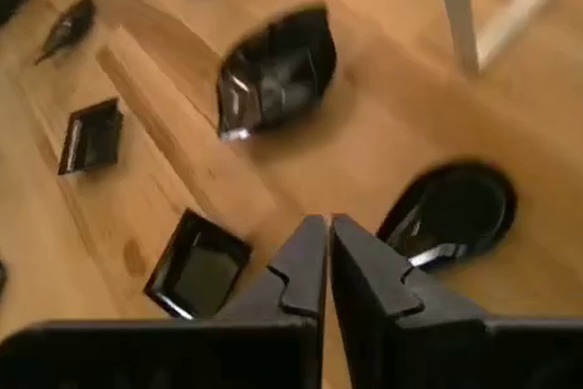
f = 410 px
The wavy plate at (276, 68) is the target; the vertical direction the square plate at (200, 264) needs to travel in the image is up.
To reach the horizontal middle of the picture, the square plate at (200, 264) must slide right.
